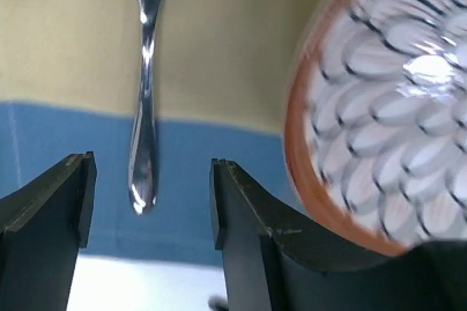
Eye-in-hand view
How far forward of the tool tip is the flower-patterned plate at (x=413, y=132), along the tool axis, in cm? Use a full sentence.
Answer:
The fingertips would draw level with the flower-patterned plate at (x=413, y=132) after a forward move of 4.1cm.
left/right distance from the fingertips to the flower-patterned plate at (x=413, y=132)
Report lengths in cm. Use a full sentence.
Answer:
The arm's lateral step to align the jaws with the flower-patterned plate at (x=413, y=132) is 11.5cm right.
